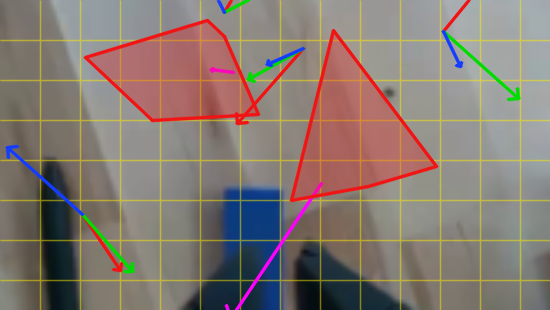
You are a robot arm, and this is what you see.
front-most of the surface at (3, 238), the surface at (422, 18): surface at (3, 238)
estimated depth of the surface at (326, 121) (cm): 17.2
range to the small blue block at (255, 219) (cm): 14.7
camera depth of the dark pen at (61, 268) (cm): 15.0
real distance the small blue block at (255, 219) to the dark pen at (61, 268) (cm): 6.8
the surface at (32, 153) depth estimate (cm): 15.5
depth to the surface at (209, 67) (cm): 16.7
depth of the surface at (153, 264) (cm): 15.9
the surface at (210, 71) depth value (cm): 16.7
